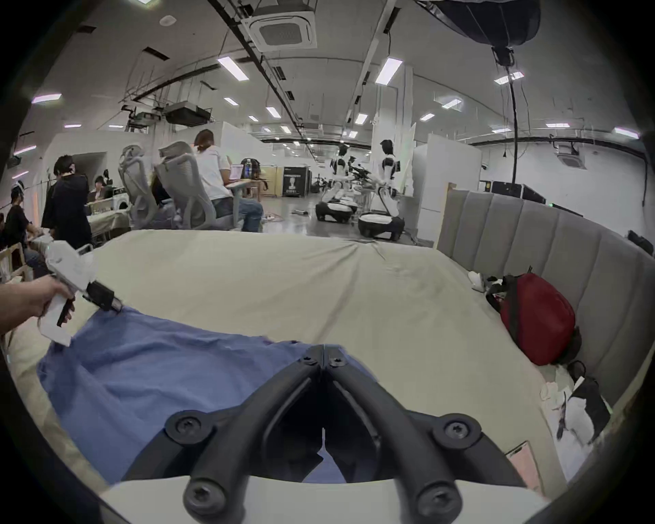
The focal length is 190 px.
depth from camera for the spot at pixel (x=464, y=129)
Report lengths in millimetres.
5003
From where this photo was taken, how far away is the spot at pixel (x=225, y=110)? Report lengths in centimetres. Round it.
500
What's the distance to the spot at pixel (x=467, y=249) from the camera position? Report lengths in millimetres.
710
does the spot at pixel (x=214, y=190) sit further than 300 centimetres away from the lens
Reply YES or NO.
NO
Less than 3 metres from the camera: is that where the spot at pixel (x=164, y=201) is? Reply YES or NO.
YES
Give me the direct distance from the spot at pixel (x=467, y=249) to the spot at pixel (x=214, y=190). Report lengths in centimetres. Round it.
161
